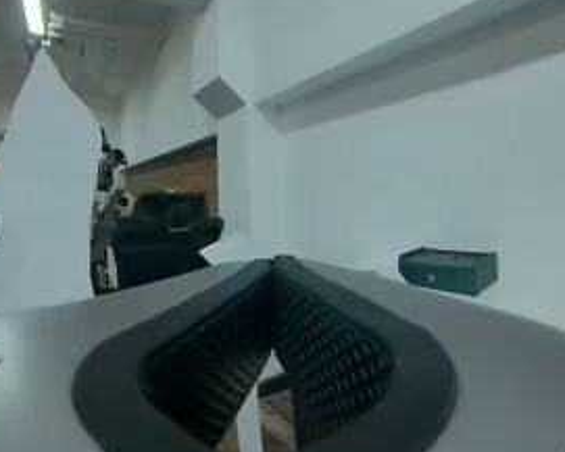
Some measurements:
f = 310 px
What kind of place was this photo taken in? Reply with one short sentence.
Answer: It was taken indoors, in a room with white walls.
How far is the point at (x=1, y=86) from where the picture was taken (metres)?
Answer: About 4.48 m
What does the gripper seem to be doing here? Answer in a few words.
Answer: Hovering with its jaws empty
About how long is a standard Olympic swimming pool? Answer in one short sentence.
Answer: A standard Olympic swimming pool is 50 metres long.
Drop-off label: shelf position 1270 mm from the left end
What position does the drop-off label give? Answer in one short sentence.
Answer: The label gives a shelf position of 1270 mm from the left end.
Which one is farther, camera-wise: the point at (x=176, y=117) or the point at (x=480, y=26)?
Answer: The point at (x=176, y=117)
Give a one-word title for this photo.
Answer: Gripper
